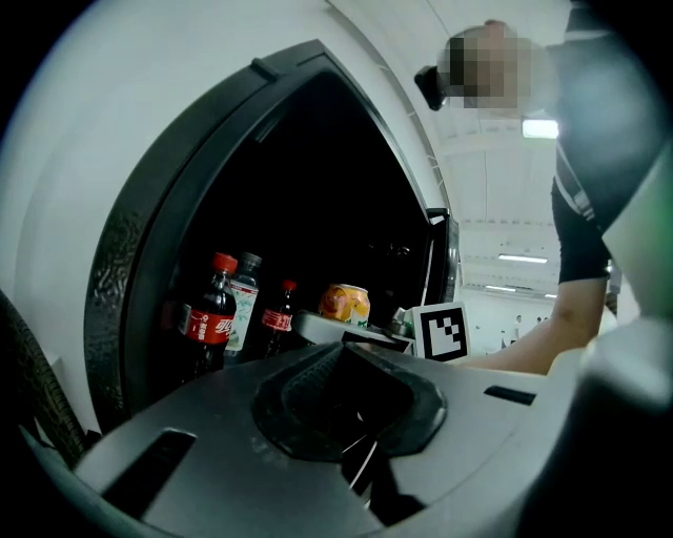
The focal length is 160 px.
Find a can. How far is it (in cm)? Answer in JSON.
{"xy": [344, 303], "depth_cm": 16.9}
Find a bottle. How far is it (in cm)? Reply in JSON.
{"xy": [204, 326], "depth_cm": 12.2}
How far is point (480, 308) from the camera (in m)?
4.44
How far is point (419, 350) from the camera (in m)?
0.13
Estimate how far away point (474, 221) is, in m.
2.41
